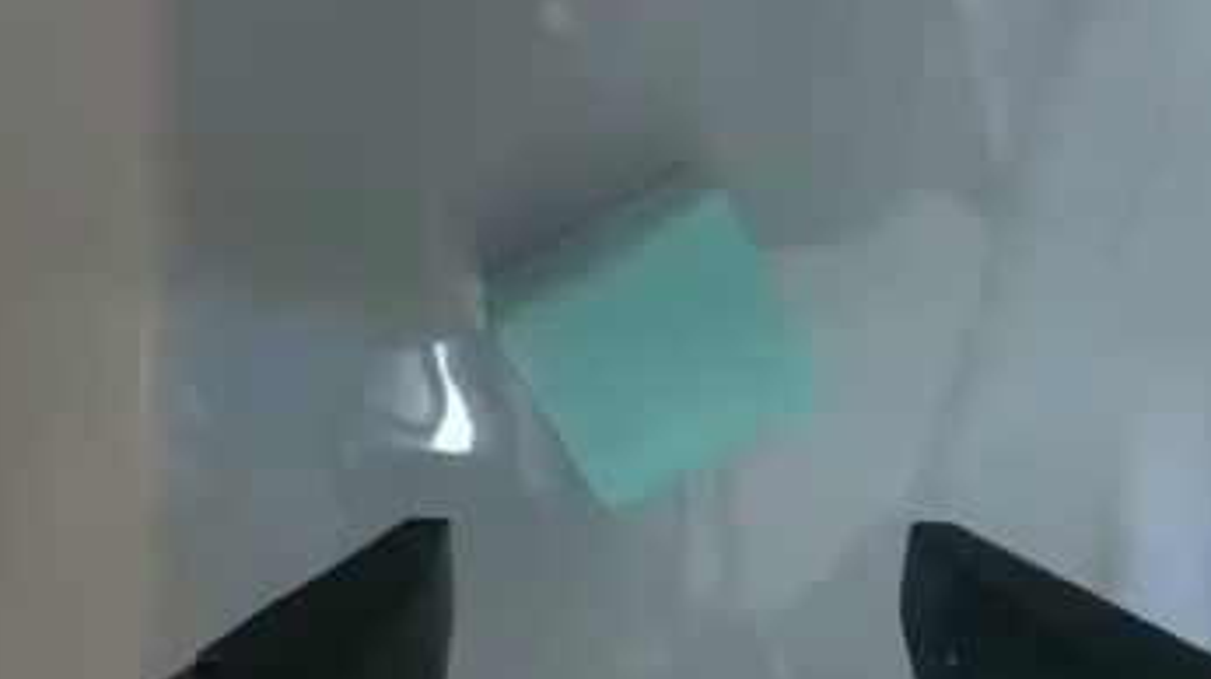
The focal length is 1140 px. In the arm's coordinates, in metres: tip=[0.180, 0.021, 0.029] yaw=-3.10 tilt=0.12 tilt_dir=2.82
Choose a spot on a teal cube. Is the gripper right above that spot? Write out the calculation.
Teal cube: pixel (656, 337)
Going straight down, the gripper lands at: (659, 463)
Offset right in the picture ≈ 0.000 m
Offset up in the picture ≈ 0.015 m
Picture right, in the arm's axes = (cos(yaw), sin(yaw)) = (cos(-3.10), sin(-3.10)) = (-0.999, -0.042)
Picture up, in the arm's axes = (-sin(yaw), cos(yaw)) = (0.042, -0.999)
Move = offset right · picture right + offset up · picture up = 0.000 · (-0.999, -0.042) + 0.015 · (0.042, -0.999) = (0.001, -0.015) m
Goal = tip + move = (0.180, 0.021) + (0.001, -0.015) = (0.181, 0.006) m
Length of the move = √(0.001² + (-0.015)²) = 0.015 m
Lined up (within 0.02 m)? 0.015 < 0.02, so yes
